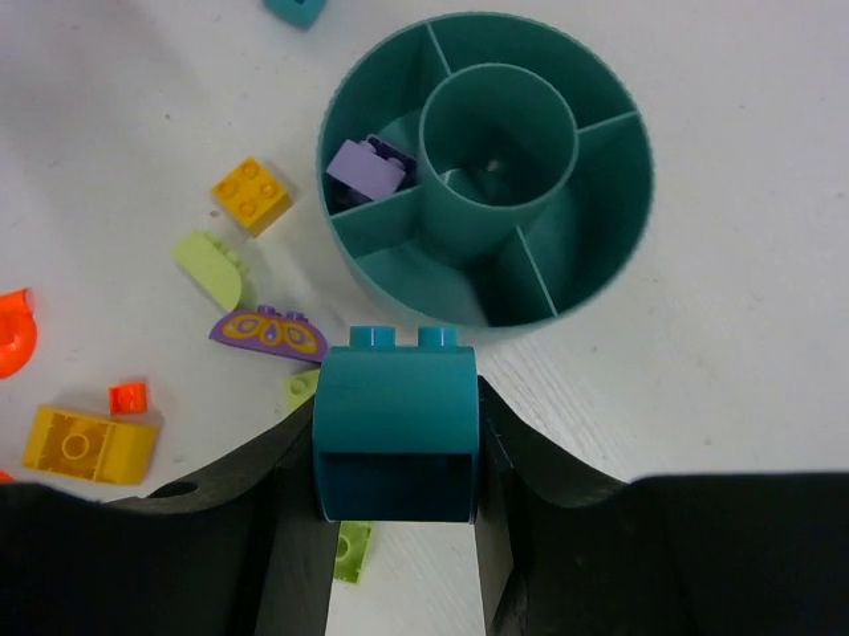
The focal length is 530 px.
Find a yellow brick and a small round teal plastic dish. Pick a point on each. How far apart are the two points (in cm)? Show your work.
Yellow brick: at (248, 192), depth ~ 29.7 cm
Small round teal plastic dish: at (523, 215), depth ~ 20.5 cm
Gap in the image plane ~ 14.3 cm
Depth gap = 29.7 - 20.5 = 9.2 cm
Total distance = sqrt(gap in the image plane**2 + depth gap**2) = sqrt(14.3**2 + 9.2**2) = 17.0 cm
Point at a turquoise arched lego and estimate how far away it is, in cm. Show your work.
Position in the image: (395, 429)
Edges: (396, 346), (396, 520)
Apparent size = 520 - 346 = 174 px
Real size ~ 3.6 cm
Distance from the camera = focal length * real size / apparent size = 530 * 3.6 / 174 = 11.0 cm
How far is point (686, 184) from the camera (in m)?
0.336
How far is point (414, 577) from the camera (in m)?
0.288
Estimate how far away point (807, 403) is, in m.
0.318
